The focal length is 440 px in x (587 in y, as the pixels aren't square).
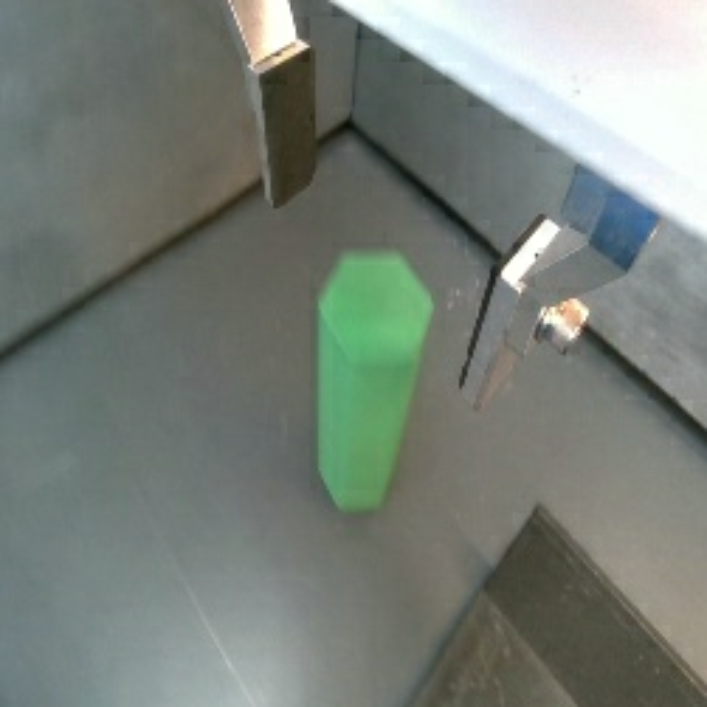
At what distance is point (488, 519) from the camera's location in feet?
0.754

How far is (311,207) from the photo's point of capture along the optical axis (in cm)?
32.9

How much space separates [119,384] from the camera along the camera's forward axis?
251mm

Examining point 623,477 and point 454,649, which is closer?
point 454,649

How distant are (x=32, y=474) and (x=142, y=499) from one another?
0.060 meters

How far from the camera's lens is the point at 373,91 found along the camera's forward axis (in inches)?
13.93

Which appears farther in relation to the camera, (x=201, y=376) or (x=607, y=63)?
(x=201, y=376)

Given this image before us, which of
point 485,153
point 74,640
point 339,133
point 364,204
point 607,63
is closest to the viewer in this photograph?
point 607,63

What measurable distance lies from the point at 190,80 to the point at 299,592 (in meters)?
0.255

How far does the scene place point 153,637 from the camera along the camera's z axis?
0.195m

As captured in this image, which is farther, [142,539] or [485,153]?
[485,153]

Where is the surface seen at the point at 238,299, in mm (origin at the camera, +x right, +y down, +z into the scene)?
(-75, -26, 285)

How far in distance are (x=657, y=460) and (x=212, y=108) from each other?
1.075ft

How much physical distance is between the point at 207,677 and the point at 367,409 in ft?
0.380

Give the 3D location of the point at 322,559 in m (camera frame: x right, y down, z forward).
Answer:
(-0.015, 0.076, 0.215)

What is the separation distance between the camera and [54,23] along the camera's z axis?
25.1 centimetres

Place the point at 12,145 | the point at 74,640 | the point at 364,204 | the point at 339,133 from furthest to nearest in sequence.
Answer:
the point at 339,133 → the point at 364,204 → the point at 12,145 → the point at 74,640

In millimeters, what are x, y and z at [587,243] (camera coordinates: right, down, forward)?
(50, -18, 95)

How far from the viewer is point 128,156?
0.278m

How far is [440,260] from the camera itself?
1.027 feet

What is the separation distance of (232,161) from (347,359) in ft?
0.712

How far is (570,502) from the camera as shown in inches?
9.33

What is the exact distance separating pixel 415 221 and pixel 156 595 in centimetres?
24.6
